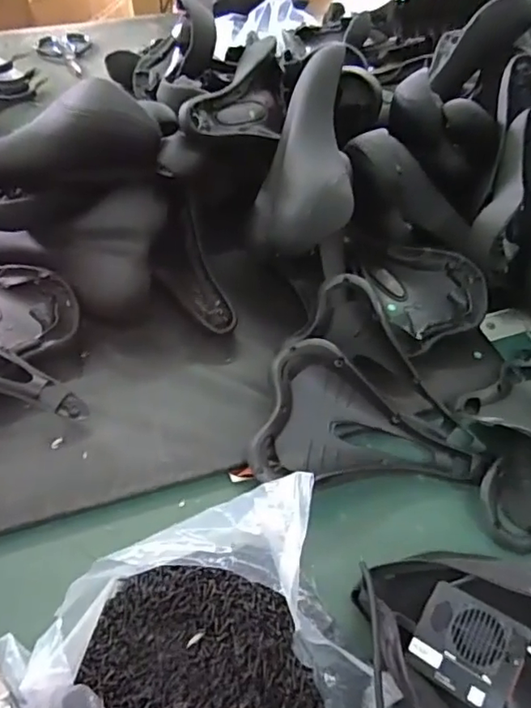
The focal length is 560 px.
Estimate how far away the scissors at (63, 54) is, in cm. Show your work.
Edges: (34, 47), (83, 73)
Actual span parallel to the image plane ≈ 11.2 cm
Span in pixels = √((83 − 34)² + (73 − 47)²) = 55 px
Depth = focal length × actual span / span in pixels = 560 × 11.2 / 55 = 114.0 cm
